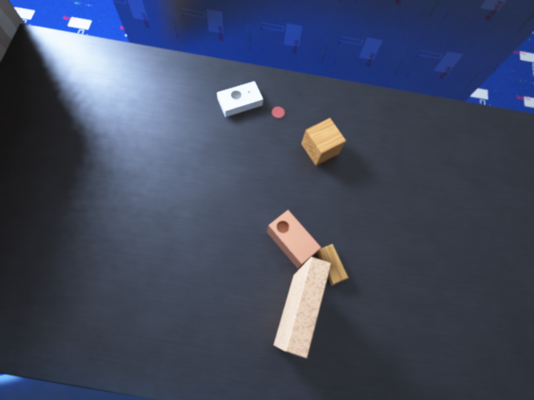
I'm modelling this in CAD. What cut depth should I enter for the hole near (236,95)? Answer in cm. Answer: 1.0 centimeters
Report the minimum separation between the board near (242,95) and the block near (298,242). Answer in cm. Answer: 21.3 centimeters
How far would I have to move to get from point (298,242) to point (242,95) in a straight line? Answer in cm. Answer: 28.6 centimeters
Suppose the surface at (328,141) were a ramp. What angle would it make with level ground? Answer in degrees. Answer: 0 deg
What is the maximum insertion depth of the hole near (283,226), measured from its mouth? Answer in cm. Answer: 1.5 centimeters
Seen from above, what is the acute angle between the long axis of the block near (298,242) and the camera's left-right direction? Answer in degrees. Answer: 50 deg
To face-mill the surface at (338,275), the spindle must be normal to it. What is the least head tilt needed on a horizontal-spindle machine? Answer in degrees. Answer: 90 deg
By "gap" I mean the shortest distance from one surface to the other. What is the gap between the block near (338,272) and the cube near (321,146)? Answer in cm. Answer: 14.3 centimeters
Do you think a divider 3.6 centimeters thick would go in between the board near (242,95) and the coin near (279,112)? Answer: no
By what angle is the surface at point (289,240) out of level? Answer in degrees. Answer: 0 deg
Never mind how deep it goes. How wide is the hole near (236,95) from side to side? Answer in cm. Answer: 2.0 centimeters
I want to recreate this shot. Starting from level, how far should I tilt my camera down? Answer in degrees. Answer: 70 deg
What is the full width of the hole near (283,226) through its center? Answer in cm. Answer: 2.0 centimeters
